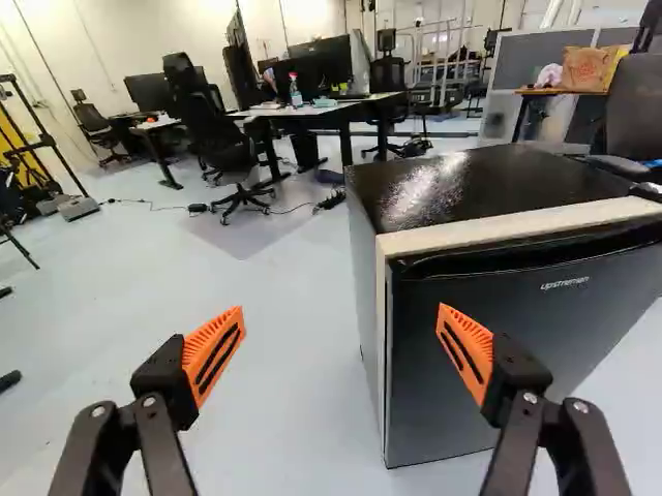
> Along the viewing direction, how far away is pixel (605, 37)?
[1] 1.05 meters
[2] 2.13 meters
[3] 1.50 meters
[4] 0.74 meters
[2] 2.13 meters
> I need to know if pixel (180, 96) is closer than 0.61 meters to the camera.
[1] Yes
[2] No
[2] No
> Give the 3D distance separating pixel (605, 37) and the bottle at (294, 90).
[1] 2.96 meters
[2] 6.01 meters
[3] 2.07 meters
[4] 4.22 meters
[1] 2.96 meters
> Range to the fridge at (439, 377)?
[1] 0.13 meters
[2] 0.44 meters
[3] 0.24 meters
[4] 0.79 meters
[2] 0.44 meters
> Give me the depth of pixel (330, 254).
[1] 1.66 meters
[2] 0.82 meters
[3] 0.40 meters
[1] 1.66 meters
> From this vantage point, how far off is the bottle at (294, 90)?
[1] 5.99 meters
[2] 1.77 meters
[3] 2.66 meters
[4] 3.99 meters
[2] 1.77 meters
